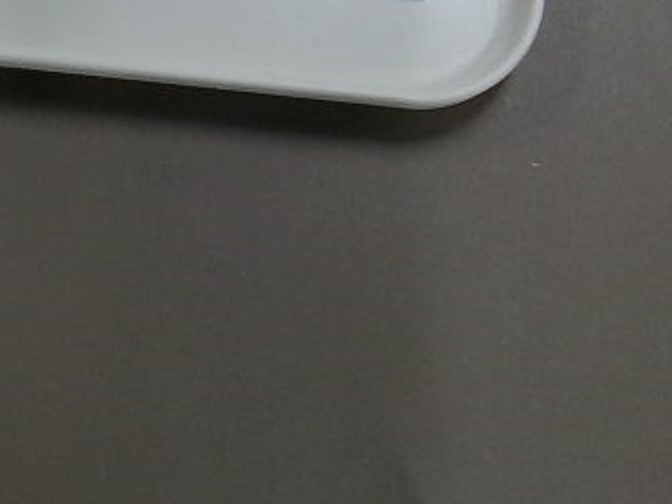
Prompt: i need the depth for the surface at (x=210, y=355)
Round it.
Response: 26 cm

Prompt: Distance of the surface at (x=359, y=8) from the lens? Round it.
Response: 27 cm

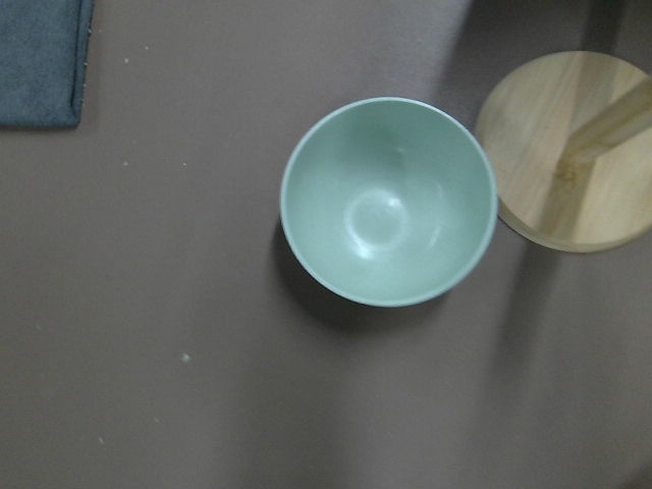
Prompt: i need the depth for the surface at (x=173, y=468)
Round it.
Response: 33 cm

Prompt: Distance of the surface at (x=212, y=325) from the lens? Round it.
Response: 34 cm

